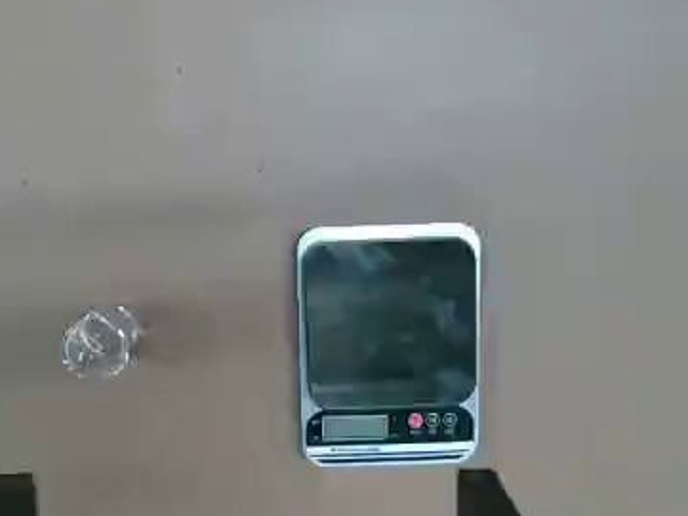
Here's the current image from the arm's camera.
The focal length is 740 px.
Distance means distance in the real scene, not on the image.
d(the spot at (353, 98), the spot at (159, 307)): 9 inches
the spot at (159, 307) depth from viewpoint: 24 inches
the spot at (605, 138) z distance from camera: 24 inches
